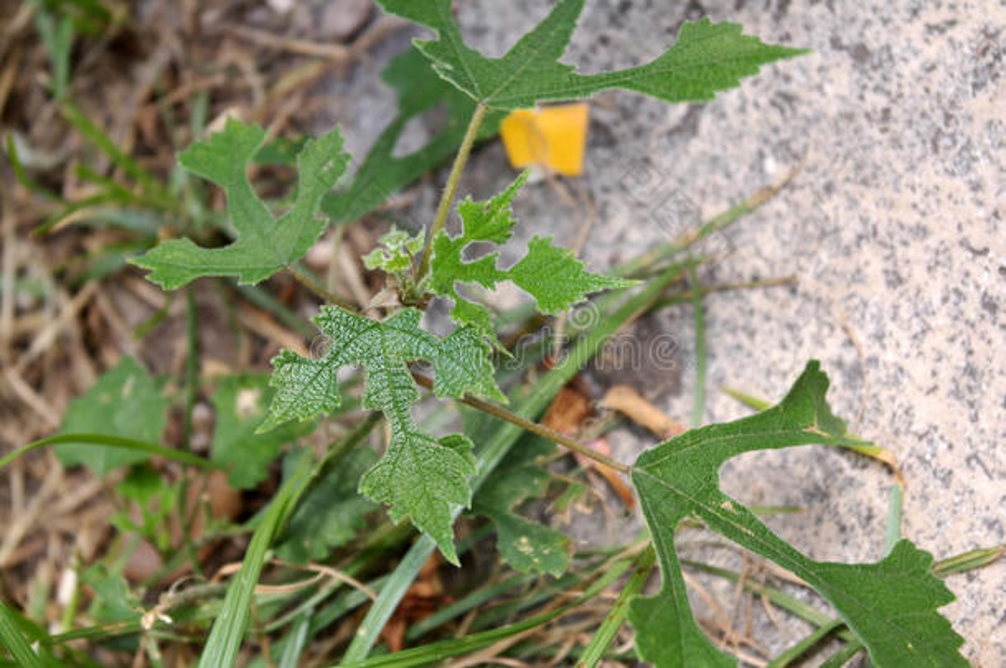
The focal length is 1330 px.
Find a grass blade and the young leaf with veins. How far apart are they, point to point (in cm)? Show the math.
Grass blade: pixel (498, 451), depth ≈ 35.0 cm
Young leaf with veins: pixel (249, 210), depth ≈ 32.2 cm
Difference across the image ≈ 8.6 cm
Depth difference = 35.0 - 32.2 = 2.8 cm
Distance = √(difference across the image² + depth difference²) = √(8.6² + 2.8²) = 9.0 cm
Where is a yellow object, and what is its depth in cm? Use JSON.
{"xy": [548, 137], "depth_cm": 39.9}
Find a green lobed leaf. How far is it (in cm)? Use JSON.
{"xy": [394, 393], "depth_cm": 29.6}
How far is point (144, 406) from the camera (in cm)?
40.0
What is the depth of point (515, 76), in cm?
32.0
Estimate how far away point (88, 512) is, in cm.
43.0
